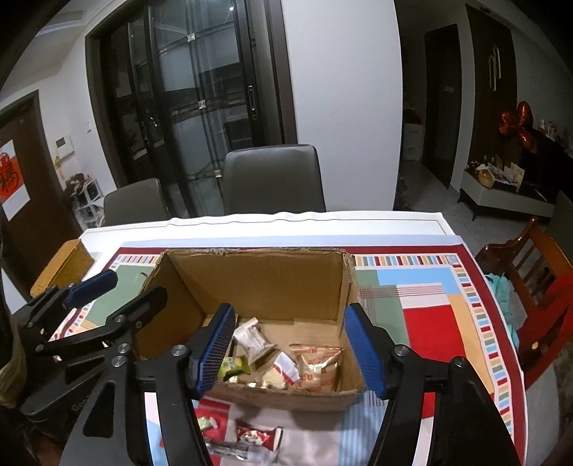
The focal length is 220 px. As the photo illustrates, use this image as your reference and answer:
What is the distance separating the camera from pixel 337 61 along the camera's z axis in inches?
31.46

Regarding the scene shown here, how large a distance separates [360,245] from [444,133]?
275.8 cm

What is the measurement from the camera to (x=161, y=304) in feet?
0.432

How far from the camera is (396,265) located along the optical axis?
0.400m

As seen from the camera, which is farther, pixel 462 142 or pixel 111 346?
pixel 462 142

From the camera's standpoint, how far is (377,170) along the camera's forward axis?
1.175 m

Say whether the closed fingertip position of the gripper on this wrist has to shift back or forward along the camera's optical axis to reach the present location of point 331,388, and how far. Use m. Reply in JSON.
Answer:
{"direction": "forward", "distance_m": 0.092}

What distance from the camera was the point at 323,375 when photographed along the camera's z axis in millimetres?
219

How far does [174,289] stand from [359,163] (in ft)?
3.887

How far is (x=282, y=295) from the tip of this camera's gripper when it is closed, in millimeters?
158

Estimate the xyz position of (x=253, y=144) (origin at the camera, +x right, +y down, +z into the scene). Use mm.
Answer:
(-228, -643, 1270)

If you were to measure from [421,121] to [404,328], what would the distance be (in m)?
3.422

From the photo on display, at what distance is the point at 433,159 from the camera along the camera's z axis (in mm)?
2438

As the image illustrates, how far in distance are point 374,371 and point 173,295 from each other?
10.72 inches

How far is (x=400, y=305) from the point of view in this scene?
1.079 feet

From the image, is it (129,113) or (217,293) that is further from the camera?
(129,113)

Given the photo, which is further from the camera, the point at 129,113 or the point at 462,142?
the point at 462,142

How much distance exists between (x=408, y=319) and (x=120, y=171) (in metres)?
2.125

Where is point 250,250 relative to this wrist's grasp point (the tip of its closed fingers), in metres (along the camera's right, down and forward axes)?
(-0.045, -0.032, 0.115)

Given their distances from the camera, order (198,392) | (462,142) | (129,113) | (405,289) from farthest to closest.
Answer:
(462,142)
(129,113)
(405,289)
(198,392)

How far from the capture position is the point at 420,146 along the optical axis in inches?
104.88

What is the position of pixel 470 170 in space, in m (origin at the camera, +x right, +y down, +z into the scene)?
(1.814, -0.763, 1.568)

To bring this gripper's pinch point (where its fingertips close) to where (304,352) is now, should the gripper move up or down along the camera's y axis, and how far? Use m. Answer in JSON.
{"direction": "down", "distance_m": 0.088}

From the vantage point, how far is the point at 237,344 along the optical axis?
11.61 inches

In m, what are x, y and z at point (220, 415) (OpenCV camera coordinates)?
(-0.092, 0.224, 0.220)

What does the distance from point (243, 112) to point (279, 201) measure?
0.772m

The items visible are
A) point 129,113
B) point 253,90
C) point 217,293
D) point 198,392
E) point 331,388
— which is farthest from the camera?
point 129,113
